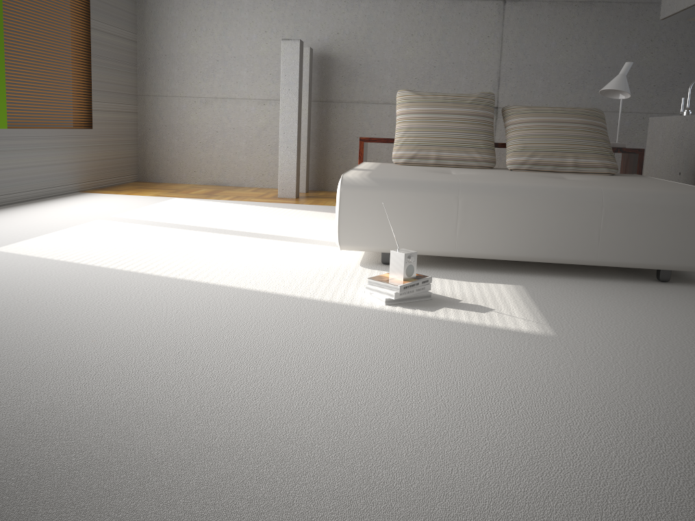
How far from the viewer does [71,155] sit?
6171 millimetres

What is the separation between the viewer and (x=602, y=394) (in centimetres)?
192

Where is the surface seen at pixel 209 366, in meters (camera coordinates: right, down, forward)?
(-0.45, 0.34, 2.01)

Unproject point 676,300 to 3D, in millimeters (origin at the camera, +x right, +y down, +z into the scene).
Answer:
(1648, 197, 3053)

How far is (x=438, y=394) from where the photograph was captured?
1.88m

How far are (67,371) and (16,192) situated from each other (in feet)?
13.5

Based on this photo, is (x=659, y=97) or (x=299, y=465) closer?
(x=299, y=465)

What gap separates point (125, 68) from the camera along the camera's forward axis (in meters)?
7.11

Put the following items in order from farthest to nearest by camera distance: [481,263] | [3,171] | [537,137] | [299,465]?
[3,171]
[537,137]
[481,263]
[299,465]

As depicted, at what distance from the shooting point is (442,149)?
179 inches

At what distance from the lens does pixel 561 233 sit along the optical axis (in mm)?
3332

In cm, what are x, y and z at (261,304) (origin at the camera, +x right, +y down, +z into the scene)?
(-38, 19, 271)

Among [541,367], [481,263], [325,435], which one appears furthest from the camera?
[481,263]

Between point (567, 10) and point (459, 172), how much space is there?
377cm

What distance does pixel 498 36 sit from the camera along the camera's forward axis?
269 inches

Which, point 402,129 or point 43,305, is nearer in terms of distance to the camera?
point 43,305

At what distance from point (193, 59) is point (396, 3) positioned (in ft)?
8.42

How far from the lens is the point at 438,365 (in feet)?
6.89

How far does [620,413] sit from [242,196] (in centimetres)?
525

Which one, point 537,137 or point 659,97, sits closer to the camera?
point 537,137

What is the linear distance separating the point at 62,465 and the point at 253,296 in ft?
4.72

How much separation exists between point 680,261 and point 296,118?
4162 millimetres

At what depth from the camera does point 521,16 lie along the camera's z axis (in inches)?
267
